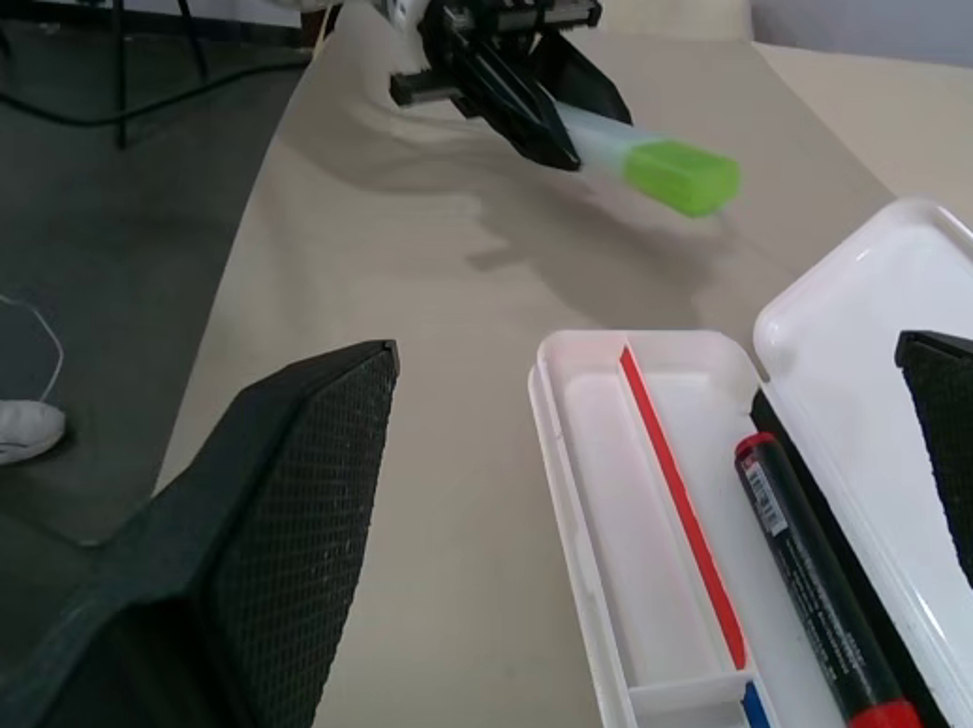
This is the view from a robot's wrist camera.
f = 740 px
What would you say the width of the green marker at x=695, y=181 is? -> Approximately 2.1 cm.
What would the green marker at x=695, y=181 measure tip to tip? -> Approximately 6.7 cm.
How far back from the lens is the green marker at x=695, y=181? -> Approximately 25.7 cm.
